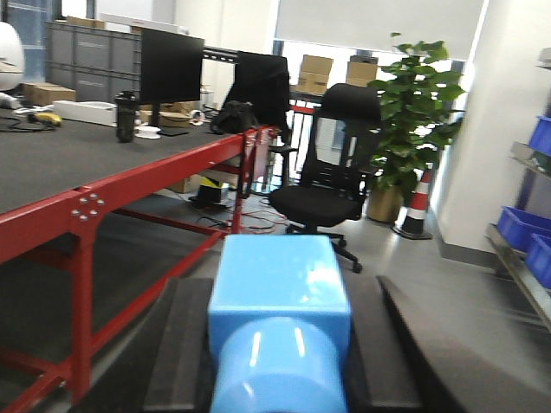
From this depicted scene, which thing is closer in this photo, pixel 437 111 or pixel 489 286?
pixel 489 286

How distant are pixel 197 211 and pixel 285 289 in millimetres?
2987

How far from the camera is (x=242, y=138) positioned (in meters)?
2.248

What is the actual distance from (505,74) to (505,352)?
150.0cm

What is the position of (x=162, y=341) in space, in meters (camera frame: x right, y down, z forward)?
(-0.022, 0.026, 0.086)

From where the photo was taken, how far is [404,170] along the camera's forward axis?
294.2 centimetres

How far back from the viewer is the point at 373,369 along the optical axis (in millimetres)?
80

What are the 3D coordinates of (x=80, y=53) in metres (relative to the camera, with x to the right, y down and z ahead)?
(-1.065, -0.838, 2.347)

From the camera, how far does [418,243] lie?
9.832 ft

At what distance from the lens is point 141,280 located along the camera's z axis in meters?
2.119

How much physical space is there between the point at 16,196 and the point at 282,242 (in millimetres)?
1155

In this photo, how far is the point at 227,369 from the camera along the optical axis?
0.255ft

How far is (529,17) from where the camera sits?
2.328 m

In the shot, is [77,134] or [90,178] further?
[77,134]

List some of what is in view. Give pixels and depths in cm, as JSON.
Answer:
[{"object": "blue block", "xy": [281, 332], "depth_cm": 8.0}]

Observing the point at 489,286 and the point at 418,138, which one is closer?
the point at 489,286

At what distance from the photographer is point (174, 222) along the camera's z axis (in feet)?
8.362

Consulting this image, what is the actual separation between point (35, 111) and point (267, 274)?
2.330m
